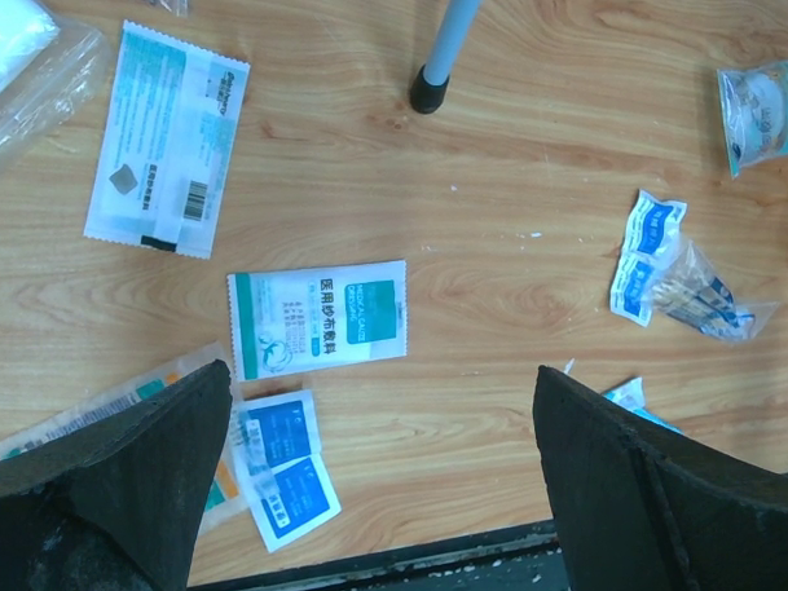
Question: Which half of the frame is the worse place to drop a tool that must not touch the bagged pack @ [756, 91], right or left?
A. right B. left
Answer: A.

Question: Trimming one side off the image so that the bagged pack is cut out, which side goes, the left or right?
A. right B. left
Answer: A.

